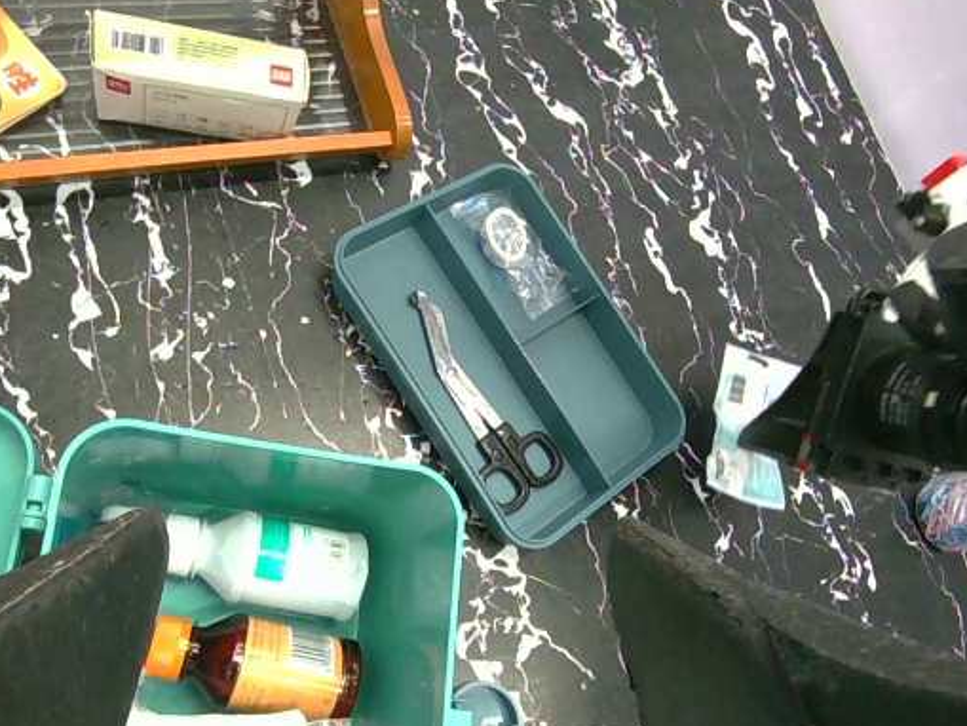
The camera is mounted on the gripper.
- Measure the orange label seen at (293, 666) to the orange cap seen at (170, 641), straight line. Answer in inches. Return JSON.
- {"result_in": 2.3}
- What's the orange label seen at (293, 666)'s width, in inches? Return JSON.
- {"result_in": 1.8}
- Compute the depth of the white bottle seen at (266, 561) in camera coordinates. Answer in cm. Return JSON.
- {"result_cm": 35.2}
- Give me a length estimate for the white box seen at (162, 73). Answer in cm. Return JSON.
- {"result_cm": 11.1}
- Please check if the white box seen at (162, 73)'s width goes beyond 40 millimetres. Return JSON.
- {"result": true}
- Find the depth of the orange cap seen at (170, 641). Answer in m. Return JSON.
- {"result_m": 0.340}
